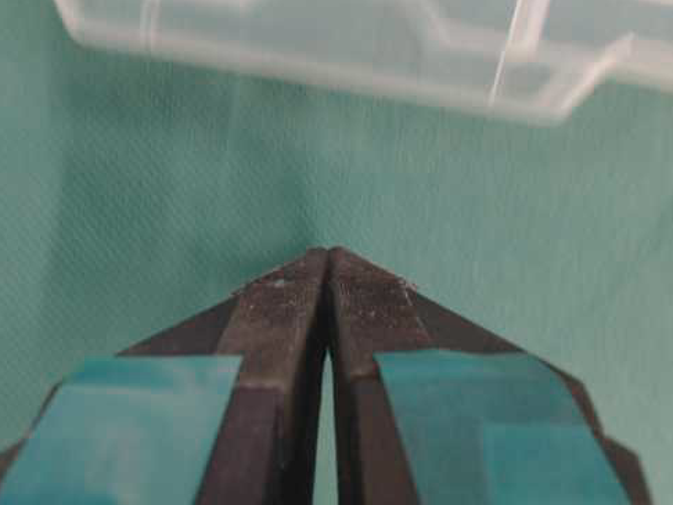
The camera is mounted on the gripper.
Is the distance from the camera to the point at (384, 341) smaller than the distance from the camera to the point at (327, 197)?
yes
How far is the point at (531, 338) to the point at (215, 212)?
7.0 cm
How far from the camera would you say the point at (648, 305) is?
18.3 cm
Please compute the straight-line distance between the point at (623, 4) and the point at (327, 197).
6.4 cm
